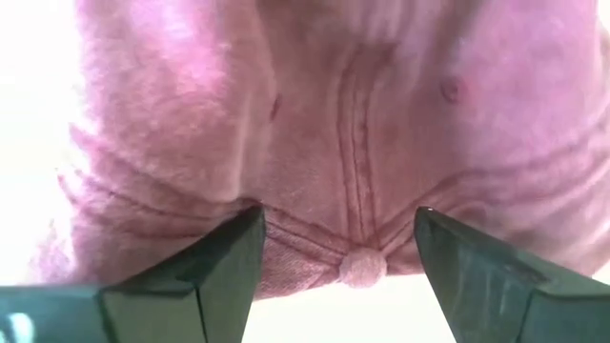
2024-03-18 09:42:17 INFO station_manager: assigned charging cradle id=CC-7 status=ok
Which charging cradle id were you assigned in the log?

The assigned charging cradle id is CC-7.

What is the distance between the camera and the top button seen at [362, 267]? (in inches) Digits only.

4.6

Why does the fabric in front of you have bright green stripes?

It has no green stripes; it's plain dusty pink.

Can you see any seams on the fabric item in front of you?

Yes, you can.

distance from the top button seen at [362, 267] to the point seen at [333, 113]? (in inches) Digits only.

2.3

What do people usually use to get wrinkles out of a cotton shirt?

An iron or a steamer.

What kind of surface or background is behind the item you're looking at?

It's a plain, bright white background.

